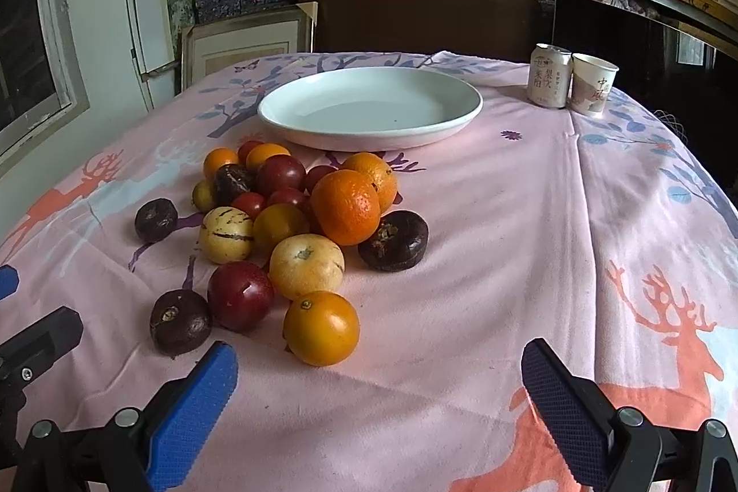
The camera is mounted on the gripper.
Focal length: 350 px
[request] Determine the physical width of the orange fruit at x=345, y=201. (in cm)
[reply] 3.7 centimetres.
[request] What's the spatial distance between the paper cup at x=594, y=74 and the white plate at x=348, y=107, in cm?
[reply] 34.1 centimetres.
[request] camera to the orange fruit at x=345, y=201 distance pls
(in cm)
[reply] 19.4 centimetres.
